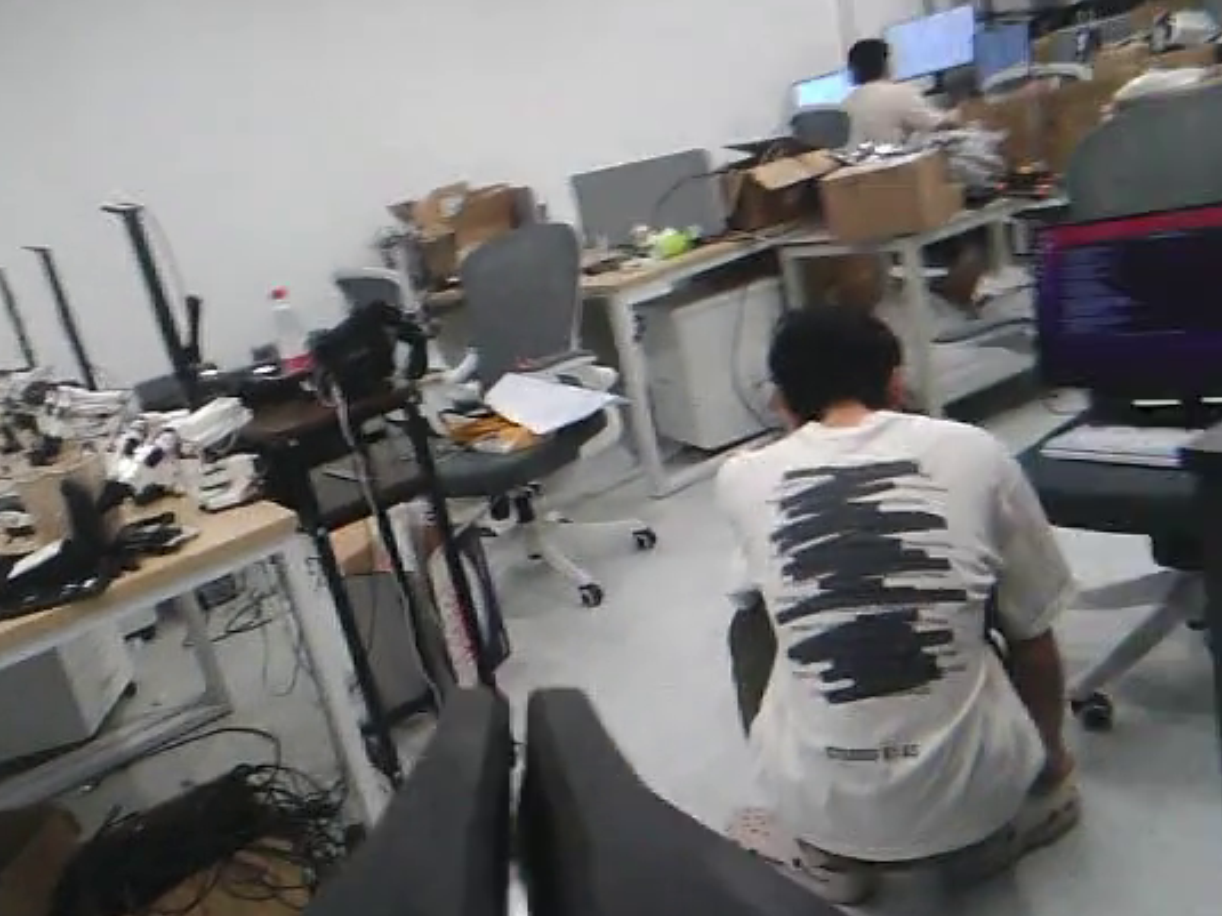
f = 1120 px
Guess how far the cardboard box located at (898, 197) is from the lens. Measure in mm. Looks like 3312 millimeters.
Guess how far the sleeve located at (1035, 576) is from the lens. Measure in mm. Looks like 1506 millimeters.
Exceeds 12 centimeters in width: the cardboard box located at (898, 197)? yes
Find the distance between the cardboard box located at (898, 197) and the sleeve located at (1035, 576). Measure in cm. About 208.2 centimeters.
